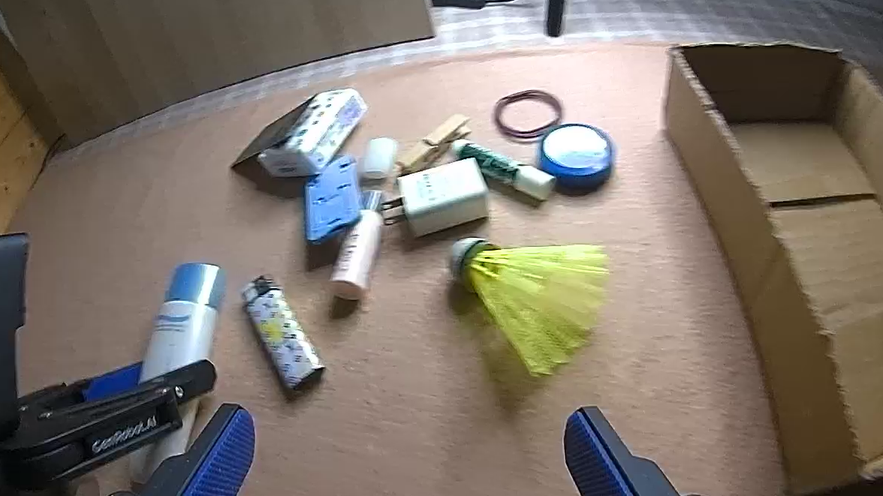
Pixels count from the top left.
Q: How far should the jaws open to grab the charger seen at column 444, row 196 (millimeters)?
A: I'd put it at 51 mm.
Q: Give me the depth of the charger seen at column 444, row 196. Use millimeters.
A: The depth is 257 mm.
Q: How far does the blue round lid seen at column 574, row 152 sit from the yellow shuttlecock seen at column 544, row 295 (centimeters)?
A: Approximately 11.1 cm.
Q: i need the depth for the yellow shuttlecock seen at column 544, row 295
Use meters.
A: 0.205 m.
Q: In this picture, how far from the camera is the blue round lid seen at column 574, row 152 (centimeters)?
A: It's about 26.3 cm away.
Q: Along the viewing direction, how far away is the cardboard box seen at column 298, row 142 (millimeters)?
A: The camera is 303 mm from the cardboard box seen at column 298, row 142.
